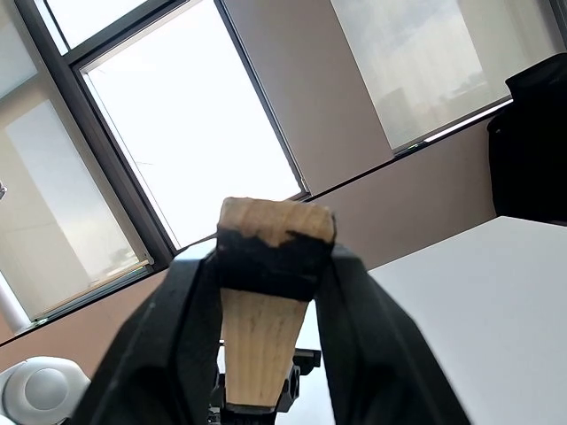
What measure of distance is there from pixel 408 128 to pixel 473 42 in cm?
51.0

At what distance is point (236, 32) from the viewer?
134.8 centimetres

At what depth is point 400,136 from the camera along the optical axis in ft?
4.75

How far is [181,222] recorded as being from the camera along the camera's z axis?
1.64 metres

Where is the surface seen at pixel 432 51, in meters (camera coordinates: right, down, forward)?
(0.808, -0.902, 1.375)

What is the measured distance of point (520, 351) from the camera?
1.225ft

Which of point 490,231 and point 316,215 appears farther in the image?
point 490,231

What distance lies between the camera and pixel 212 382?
0.257 ft

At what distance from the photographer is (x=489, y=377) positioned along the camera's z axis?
360 mm

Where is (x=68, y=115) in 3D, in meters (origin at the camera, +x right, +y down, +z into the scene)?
(-1.180, -0.645, 1.537)

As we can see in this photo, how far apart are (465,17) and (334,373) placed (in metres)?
1.92

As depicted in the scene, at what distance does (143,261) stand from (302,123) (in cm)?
121.5

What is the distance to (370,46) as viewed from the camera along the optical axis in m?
1.38

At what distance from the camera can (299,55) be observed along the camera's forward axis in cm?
132.0

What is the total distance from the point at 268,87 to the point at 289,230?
58.22 inches

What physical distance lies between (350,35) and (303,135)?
55.0 cm

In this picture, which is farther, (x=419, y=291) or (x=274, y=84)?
(x=274, y=84)

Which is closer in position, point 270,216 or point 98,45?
point 270,216

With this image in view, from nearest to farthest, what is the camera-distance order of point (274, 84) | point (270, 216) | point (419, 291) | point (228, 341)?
point (270, 216) < point (228, 341) < point (419, 291) < point (274, 84)

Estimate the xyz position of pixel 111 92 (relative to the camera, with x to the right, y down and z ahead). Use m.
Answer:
(-0.930, -0.772, 1.532)

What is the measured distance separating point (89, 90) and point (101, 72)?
125 millimetres

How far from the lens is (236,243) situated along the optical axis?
7.9 cm

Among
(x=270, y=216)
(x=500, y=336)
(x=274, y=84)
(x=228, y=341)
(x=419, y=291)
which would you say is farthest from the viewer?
(x=274, y=84)
